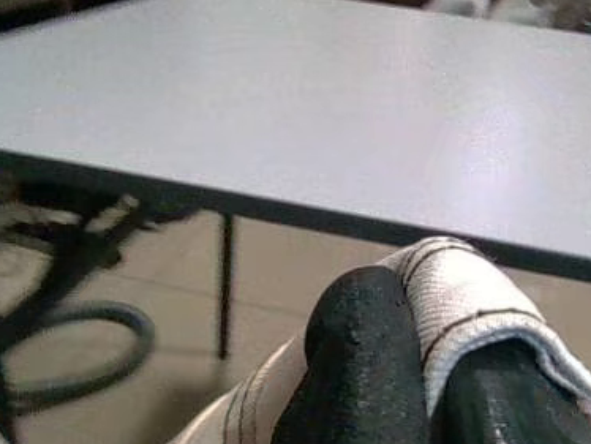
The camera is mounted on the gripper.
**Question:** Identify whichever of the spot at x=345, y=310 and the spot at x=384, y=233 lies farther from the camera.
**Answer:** The spot at x=384, y=233.

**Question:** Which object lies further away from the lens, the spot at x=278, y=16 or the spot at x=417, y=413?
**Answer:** The spot at x=278, y=16.

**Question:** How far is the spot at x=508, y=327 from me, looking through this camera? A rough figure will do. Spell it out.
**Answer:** Seven centimetres.

